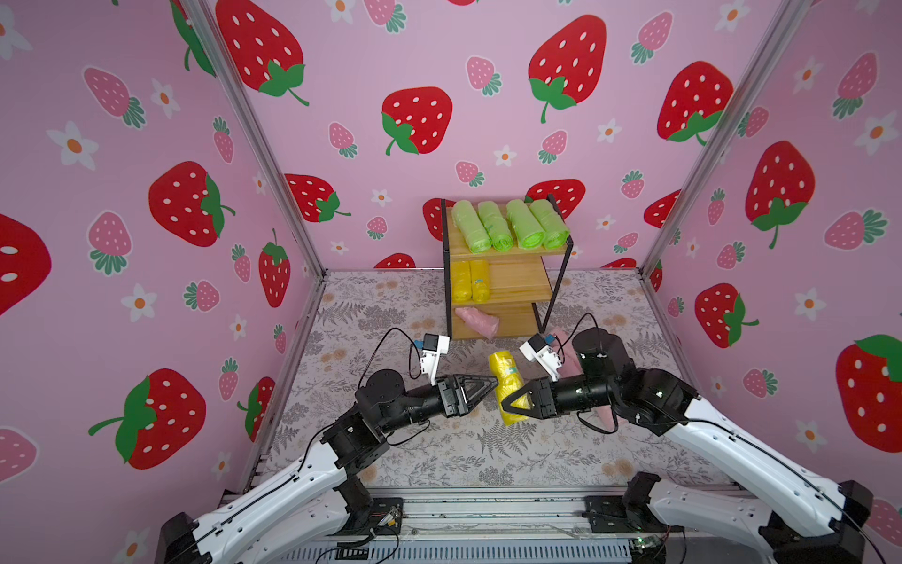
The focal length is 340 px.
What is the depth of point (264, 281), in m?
0.945
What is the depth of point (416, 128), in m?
0.894
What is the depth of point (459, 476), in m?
0.808
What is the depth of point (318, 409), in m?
0.912
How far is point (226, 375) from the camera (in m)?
0.788
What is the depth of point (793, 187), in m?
0.707
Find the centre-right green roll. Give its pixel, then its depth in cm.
(554, 231), 77.2 cm
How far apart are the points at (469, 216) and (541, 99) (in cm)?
34.4
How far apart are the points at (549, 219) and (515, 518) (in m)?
0.682
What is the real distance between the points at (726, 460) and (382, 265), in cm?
109.1
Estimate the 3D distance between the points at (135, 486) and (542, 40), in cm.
115.4
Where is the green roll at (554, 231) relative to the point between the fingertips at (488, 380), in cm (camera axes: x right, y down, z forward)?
15.8, -30.4, 13.9
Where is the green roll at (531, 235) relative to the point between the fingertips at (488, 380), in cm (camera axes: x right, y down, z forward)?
10.7, -29.8, 14.9
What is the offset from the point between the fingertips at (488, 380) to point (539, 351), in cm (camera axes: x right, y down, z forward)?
8.9, -5.7, -1.7
